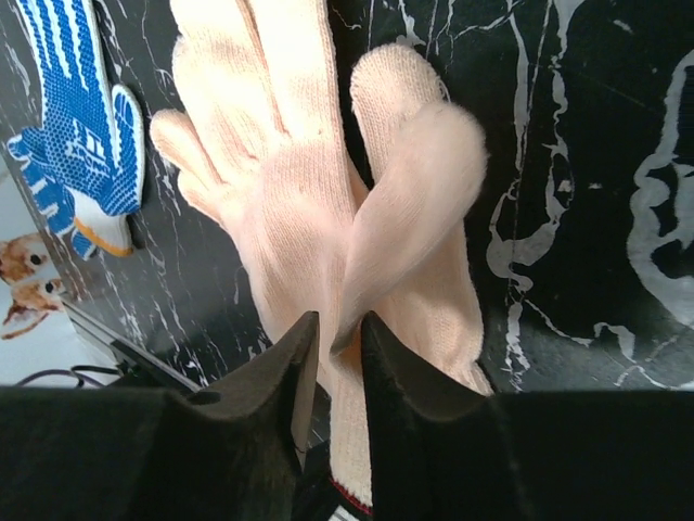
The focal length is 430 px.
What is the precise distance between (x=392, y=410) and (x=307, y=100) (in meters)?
0.111

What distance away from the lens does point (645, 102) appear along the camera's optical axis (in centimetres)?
9.6

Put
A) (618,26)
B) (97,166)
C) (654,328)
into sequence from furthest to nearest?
(97,166) → (654,328) → (618,26)

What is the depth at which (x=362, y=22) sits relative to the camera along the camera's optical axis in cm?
13.4

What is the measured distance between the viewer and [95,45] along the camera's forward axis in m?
0.247

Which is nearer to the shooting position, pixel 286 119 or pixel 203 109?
pixel 286 119

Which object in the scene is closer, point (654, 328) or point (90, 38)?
point (654, 328)

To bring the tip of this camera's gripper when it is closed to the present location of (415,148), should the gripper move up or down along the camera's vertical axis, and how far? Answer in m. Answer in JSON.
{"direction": "up", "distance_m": 0.052}

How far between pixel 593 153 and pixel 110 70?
0.272 meters

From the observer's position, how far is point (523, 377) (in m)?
0.150

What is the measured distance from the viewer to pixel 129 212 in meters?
0.316

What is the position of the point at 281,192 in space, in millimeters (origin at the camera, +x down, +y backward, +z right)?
(-27, -161, -25)

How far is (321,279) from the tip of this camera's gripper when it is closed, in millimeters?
25

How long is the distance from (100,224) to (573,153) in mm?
353

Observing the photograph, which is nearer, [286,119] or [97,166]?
[286,119]

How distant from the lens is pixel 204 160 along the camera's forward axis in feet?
0.646

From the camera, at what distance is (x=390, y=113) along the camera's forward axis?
131 millimetres

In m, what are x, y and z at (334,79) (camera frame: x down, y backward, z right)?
(-0.061, -0.138, -0.004)

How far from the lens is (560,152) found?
11.2cm

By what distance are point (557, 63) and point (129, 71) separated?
23.4cm

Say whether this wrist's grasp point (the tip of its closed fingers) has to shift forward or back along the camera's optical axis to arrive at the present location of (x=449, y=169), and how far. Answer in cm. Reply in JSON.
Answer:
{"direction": "back", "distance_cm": 3.5}

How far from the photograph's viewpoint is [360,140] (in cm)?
15.0

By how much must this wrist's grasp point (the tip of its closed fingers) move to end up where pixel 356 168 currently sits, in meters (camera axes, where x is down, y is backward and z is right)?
(-0.054, -0.003, 0.005)

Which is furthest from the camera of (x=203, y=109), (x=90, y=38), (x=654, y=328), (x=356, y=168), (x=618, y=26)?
(x=90, y=38)

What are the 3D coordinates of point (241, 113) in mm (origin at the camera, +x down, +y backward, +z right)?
(-61, -169, -43)

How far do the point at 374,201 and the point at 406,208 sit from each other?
0.010m

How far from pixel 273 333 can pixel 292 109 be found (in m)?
0.100
